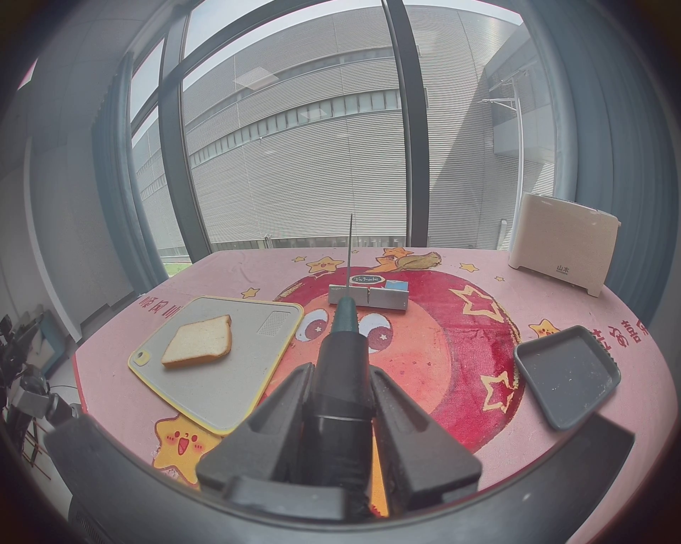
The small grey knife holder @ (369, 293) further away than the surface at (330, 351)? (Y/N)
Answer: Y
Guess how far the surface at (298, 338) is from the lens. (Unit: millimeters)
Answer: I'd say 220 millimeters.
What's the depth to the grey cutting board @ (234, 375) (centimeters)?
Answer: It's about 16.9 centimeters away.
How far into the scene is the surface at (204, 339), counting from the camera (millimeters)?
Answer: It's 198 millimeters away.
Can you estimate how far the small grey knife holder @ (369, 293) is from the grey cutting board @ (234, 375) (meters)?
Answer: They're about 0.196 meters apart.
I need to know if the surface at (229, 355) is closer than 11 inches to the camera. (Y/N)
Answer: Y
